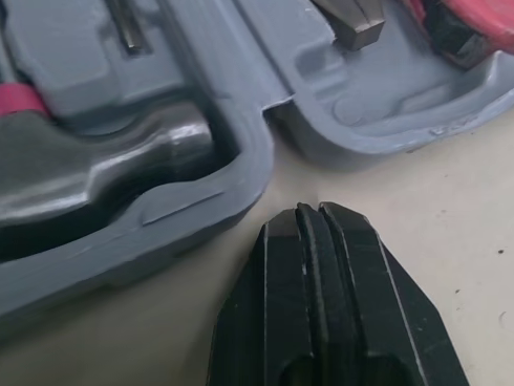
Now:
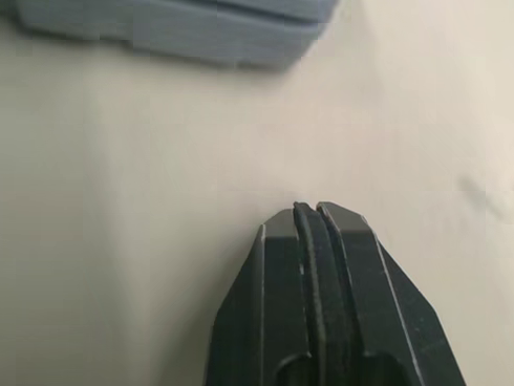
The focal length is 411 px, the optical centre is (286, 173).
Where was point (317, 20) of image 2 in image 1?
moved
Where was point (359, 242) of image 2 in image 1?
on the gripper
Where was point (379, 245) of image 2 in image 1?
on the gripper
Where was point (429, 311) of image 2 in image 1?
on the gripper
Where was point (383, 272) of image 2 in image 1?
on the gripper
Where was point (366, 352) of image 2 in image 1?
on the gripper
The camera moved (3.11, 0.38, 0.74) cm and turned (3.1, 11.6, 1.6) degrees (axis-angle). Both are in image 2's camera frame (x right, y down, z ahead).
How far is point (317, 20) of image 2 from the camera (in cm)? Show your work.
Match in image 1: it moved, so can't triangulate
Depth by eye ≈ 9.9 cm
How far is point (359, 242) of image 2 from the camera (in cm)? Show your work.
Match in image 1: it moves with the camera, so can't triangulate
Depth by eye ≈ 7.0 cm
